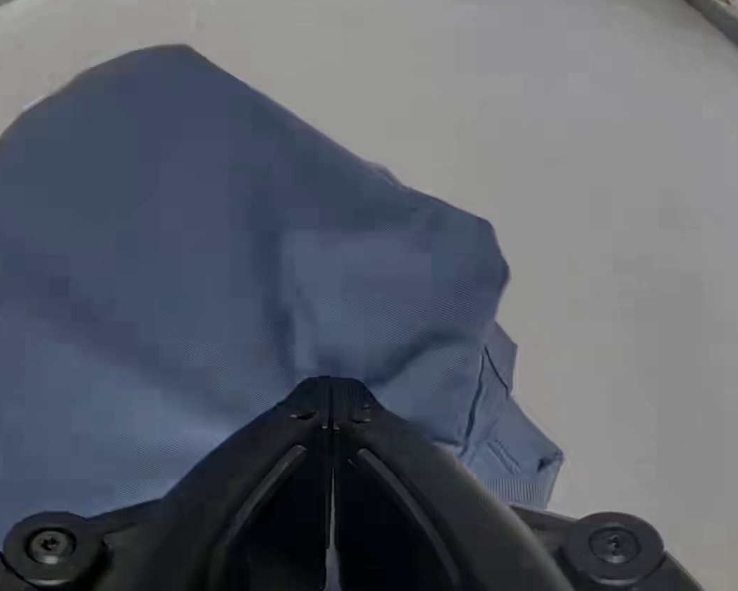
Measure how far point [615, 271] and point [478, 11] are from each other. (in centimeters) Roughly 32.0 cm in a straight line.
How distant is point [96, 199] from point [253, 283] in centimeters? ~9.3 cm
What's the depth of point [253, 283] in this frame in centimeters? 14.9 cm or so.
Not the pixel distance, the real one: how far is point [246, 386] from point [201, 221] in centimeters? Looks like 7.4 cm.
What depth would a depth sensor at the camera report for point [478, 11] in centimeters? Depth: 32.9 cm.
By how much does the camera's distance to point [201, 221] exceed its distance to point [246, 386] in centimeters? Just about 2.7 cm.
